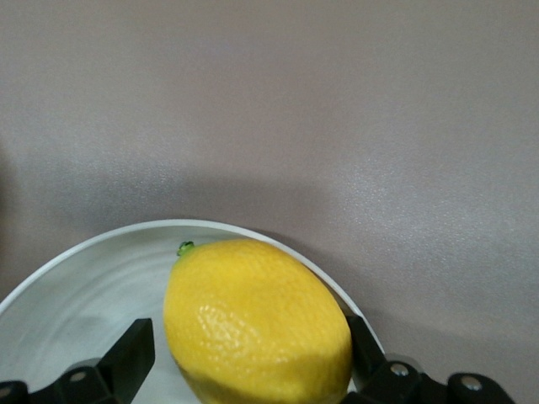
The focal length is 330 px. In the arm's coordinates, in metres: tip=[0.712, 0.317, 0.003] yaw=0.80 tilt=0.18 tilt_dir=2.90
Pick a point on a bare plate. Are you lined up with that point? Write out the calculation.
Bare plate: at (66, 315)
Spot straight below the gripper: (250, 321)
Error right in the image ~ -0.090 m
Error up in the image ~ 0.006 m
Image right, in the arm's axes = (cos(yaw), sin(yaw)) = (cos(0.80), sin(0.80)) = (0.697, 0.717)
Image up, in the arm's axes = (-sin(yaw), cos(yaw)) = (-0.717, 0.697)
Move = error right * image right + error up * image up = -0.090 * (0.697, 0.717) + 0.006 * (-0.717, 0.697) = (-0.067, -0.060) m
New position = tip + move = (0.712, 0.317) + (-0.067, -0.060) = (0.645, 0.257) m
Distance to move = sqrt((-0.067)**2 + (-0.060)**2) = 0.090 m
Lined up (within 0.02 m)? 0.090 >= 0.02, so no
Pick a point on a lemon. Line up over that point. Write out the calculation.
Lemon: at (257, 332)
Spot straight below the gripper: (250, 321)
Error right in the image ~ 0.010 m
Error up in the image ~ 0.013 m (measured in the arm's xy plane; from this camera angle, the point appears below the landing spot)
Image right, in the arm's axes = (cos(yaw), sin(yaw)) = (cos(0.80), sin(0.80)) = (0.697, 0.717)
Image up, in the arm's axes = (-sin(yaw), cos(yaw)) = (-0.717, 0.697)
Move = error right * image right + error up * image up = 0.010 * (0.697, 0.717) + 0.013 * (-0.717, 0.697) = (-0.002, 0.016) m
New position = tip + move = (0.712, 0.317) + (-0.002, 0.016) = (0.710, 0.333) m
Distance to move = sqrt((-0.002)**2 + 0.016**2) = 0.016 m
Lined up before moving (within 0.02 m)? 0.016 < 0.02, so yes
